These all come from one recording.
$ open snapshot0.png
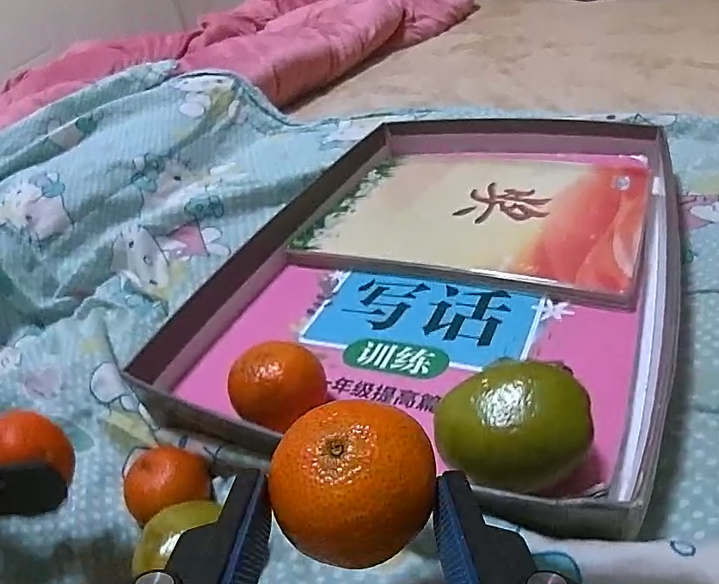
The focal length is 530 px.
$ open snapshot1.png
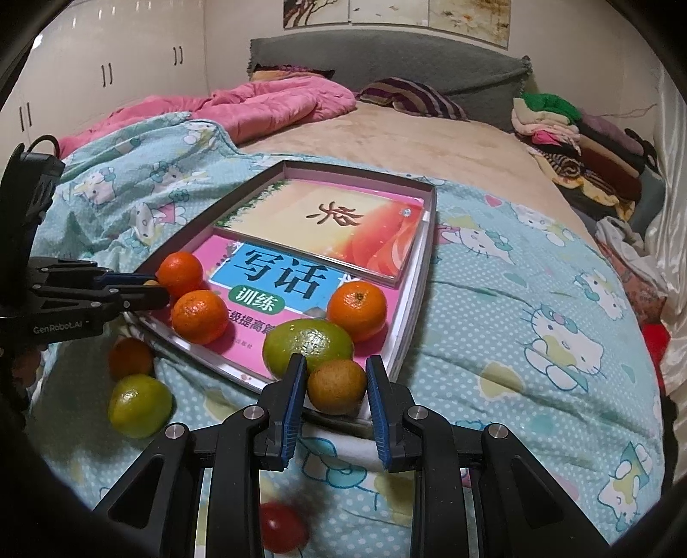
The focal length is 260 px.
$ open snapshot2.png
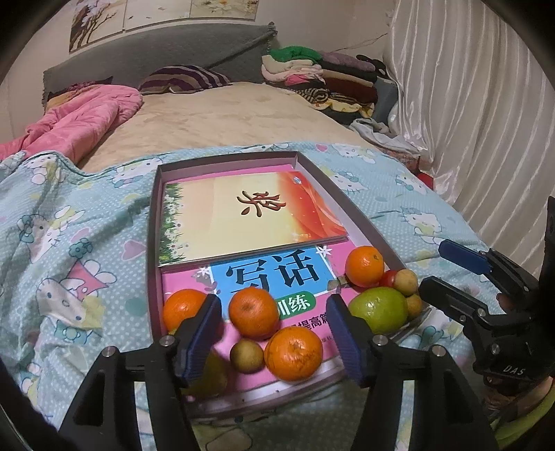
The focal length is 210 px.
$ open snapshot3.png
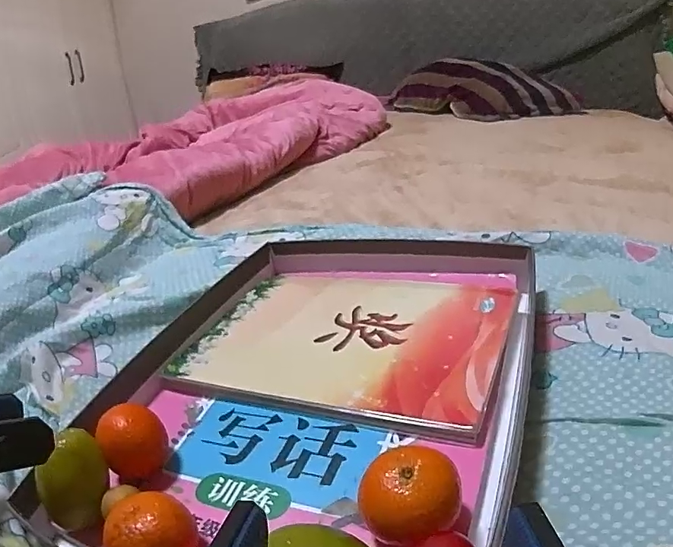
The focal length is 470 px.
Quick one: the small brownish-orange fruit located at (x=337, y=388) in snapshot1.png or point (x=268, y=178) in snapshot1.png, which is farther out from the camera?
Point (x=268, y=178) in snapshot1.png.

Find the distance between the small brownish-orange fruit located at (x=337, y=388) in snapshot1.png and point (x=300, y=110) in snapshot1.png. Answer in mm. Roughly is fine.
Roughly 873 mm.

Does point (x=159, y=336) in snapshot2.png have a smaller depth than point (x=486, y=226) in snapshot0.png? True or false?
True.

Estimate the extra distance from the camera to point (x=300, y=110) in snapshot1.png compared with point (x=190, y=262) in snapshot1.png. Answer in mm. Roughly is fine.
Roughly 506 mm.

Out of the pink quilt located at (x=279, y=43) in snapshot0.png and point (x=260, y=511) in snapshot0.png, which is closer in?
Point (x=260, y=511) in snapshot0.png.

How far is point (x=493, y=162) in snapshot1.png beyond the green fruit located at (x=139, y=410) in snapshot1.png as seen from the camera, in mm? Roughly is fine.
Roughly 445 mm.

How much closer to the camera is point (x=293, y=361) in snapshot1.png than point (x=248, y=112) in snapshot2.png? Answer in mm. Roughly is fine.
494 mm.

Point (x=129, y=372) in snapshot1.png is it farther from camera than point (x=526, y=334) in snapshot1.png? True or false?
False.

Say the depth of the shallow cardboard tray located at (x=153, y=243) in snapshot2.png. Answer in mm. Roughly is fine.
Roughly 179 mm.

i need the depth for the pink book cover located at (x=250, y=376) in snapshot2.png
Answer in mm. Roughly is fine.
Roughly 132 mm.

